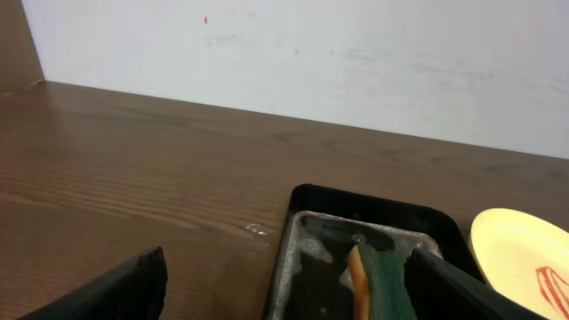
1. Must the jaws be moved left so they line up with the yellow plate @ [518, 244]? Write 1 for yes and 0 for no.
0
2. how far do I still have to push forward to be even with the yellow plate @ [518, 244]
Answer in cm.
17.5
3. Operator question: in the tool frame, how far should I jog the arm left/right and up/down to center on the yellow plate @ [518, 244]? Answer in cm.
right: 25.9, then down: 15.2
